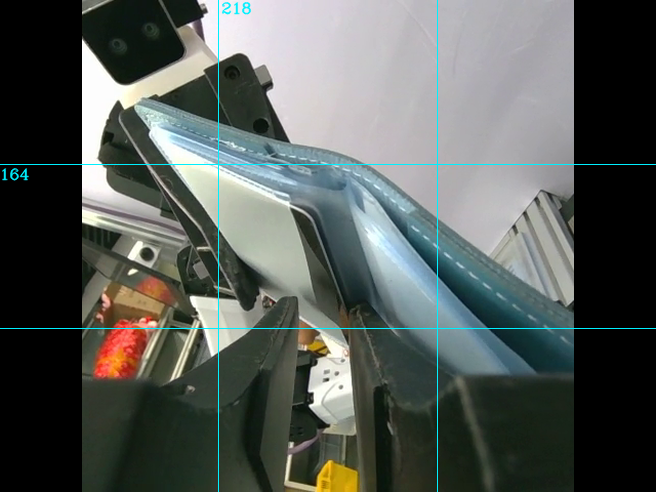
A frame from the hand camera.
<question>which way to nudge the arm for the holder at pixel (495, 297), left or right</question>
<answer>right</answer>
